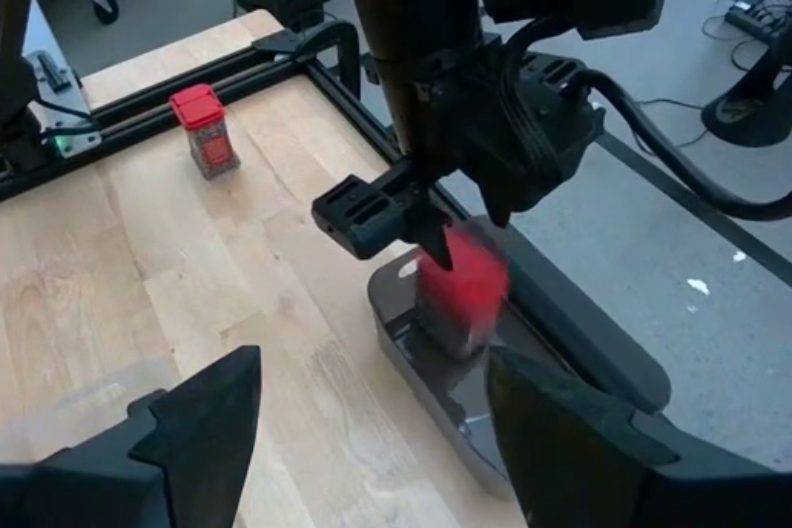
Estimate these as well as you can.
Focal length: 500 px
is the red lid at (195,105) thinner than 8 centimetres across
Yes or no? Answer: yes
